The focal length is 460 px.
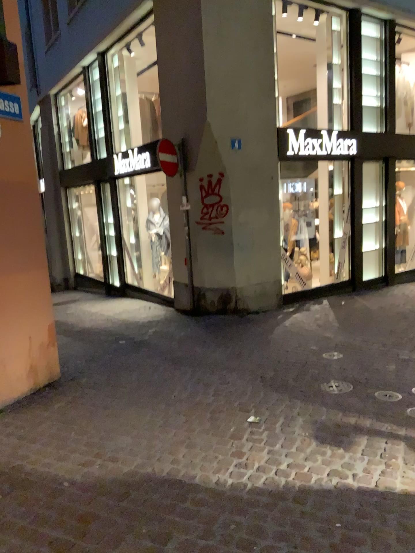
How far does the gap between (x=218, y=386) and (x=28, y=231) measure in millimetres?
2124

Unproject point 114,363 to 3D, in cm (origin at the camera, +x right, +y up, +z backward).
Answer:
(-93, -94, -467)

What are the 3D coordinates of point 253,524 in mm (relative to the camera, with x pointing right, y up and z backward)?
(219, -1203, -2174)

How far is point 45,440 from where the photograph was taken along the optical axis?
3.03 m

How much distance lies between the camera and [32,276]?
3996mm

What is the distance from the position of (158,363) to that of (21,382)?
1.33 m

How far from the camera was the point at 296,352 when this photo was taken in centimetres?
493

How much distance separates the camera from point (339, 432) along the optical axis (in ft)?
10.1

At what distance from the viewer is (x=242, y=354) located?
4.92 m

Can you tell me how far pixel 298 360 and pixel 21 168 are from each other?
3147 millimetres

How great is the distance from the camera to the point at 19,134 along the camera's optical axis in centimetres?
383

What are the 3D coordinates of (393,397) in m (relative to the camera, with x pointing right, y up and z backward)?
(1.48, -1.01, -3.64)

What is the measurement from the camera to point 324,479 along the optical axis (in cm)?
252

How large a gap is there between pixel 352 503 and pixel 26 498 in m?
1.67

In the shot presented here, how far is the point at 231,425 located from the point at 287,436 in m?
0.41

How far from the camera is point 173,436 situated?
308cm

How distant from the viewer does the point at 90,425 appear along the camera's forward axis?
10.7 feet

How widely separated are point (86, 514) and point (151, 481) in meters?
0.40
